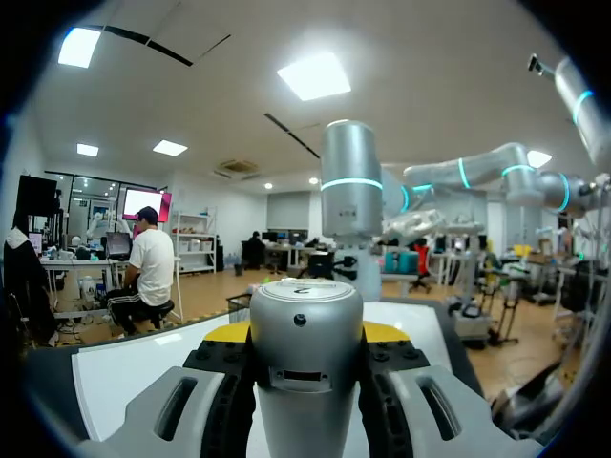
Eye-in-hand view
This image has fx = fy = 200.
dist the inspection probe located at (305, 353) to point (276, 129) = 318.7cm
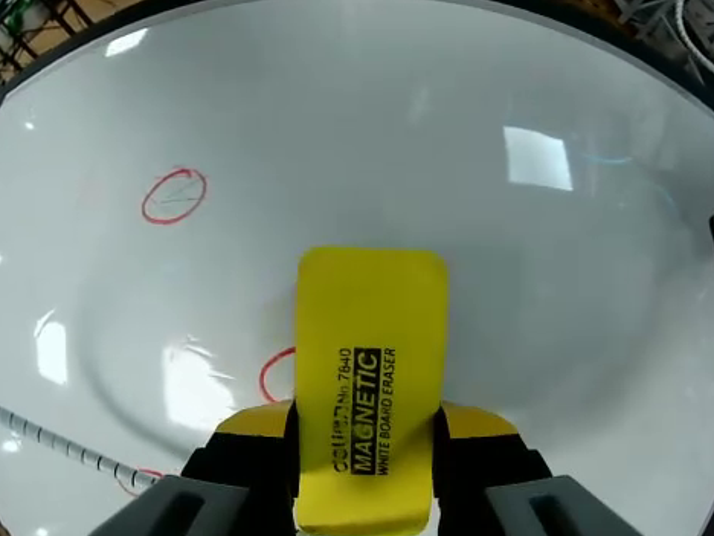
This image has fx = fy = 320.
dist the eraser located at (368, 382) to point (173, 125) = 15.8cm
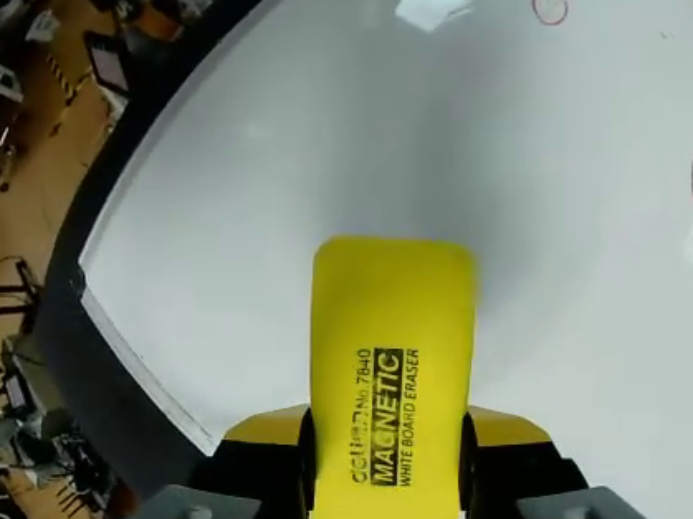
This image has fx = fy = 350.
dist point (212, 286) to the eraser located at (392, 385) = 14.2cm
